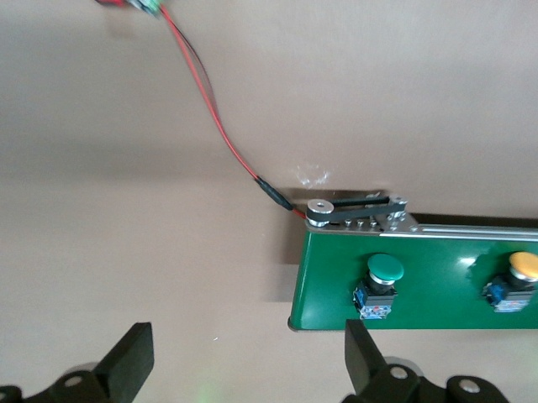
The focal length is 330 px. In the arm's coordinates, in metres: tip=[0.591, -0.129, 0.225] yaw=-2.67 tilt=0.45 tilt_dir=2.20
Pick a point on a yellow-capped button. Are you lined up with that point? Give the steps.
Yellow-capped button: at (524, 262)
Where the gripper would land: (245, 155)
Gap right in the image ≈ 0.314 m
Gap up in the image ≈ -0.113 m
Image right, in the arm's axes = (cos(yaw), sin(yaw)) = (cos(-2.67), sin(-2.67)) = (-0.891, -0.454)
Image up, in the arm's axes = (-sin(yaw), cos(yaw)) = (0.454, -0.891)
Move = gap right × image right + gap up × image up = 0.314 × (-0.891, -0.454) + (-0.113) × (0.454, -0.891) = (-0.331, -0.042) m
Goal = tip + move = (0.591, -0.129) + (-0.331, -0.042) = (0.260, -0.171) m
Distance to move = √((-0.331)² + (-0.042)²) = 0.334 m
Lined up (within 0.02 m)? 0.334 ≥ 0.02, so no
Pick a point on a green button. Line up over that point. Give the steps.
Green button: at (383, 264)
Where the gripper would land: (245, 155)
Gap right in the image ≈ 0.146 m
Gap up in the image ≈ -0.104 m
Image right, in the arm's axes = (cos(yaw), sin(yaw)) = (cos(-2.67), sin(-2.67)) = (-0.891, -0.454)
Image up, in the arm's axes = (-sin(yaw), cos(yaw)) = (0.454, -0.891)
Move = gap right × image right + gap up × image up = 0.146 × (-0.891, -0.454) + (-0.104) × (0.454, -0.891) = (-0.177, 0.026) m
Goal = tip + move = (0.591, -0.129) + (-0.177, 0.026) = (0.414, -0.103) m
Distance to move = √((-0.177)² + 0.026²) = 0.179 m
Lined up before the move (within 0.02 m)? 0.179 ≥ 0.02, so no
